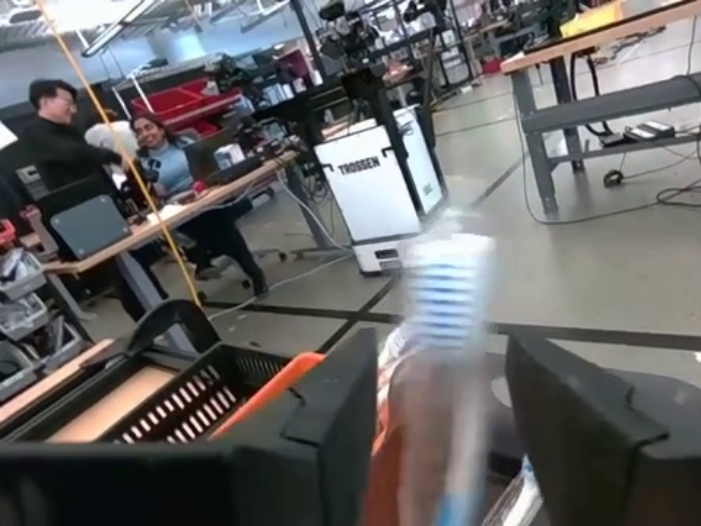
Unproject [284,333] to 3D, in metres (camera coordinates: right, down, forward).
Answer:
(-0.334, 0.364, 2.466)

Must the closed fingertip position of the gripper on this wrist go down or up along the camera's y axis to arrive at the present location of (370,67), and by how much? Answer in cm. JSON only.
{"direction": "up", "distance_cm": 83.9}

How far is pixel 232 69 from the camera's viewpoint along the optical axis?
2.221m

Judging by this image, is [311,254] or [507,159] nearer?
[311,254]

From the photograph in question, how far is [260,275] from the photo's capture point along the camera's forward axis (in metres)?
3.100

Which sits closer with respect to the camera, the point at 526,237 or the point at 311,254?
the point at 526,237

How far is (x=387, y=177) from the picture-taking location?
7.655 feet

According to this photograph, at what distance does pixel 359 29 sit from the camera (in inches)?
72.40

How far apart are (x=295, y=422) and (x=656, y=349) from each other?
163.7cm

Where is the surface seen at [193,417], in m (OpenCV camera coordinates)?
(-0.123, 0.122, 0.385)

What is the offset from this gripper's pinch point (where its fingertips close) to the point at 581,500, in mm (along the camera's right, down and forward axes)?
(15, 18, -39)

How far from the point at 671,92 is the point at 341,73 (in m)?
1.463

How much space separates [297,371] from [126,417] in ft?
0.458

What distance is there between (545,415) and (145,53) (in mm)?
5525

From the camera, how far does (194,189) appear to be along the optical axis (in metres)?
2.541

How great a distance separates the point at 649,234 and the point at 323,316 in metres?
1.592

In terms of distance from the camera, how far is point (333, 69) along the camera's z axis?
2.160 meters

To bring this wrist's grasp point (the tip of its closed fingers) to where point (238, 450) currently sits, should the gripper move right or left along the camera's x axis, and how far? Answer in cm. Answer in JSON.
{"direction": "left", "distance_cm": 2.9}

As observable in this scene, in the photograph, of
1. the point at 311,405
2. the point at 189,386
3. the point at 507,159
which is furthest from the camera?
the point at 507,159

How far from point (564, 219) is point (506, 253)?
393 millimetres

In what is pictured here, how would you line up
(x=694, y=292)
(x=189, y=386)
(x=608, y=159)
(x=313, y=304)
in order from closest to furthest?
(x=189, y=386) < (x=694, y=292) < (x=313, y=304) < (x=608, y=159)

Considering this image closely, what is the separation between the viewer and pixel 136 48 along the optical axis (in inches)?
186.88

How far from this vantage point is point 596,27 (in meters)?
2.080

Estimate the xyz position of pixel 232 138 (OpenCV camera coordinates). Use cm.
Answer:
(-67.4, -72.5, 281.0)

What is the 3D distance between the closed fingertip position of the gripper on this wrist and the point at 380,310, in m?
2.176

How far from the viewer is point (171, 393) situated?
0.379 meters

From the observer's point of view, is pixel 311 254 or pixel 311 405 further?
pixel 311 254
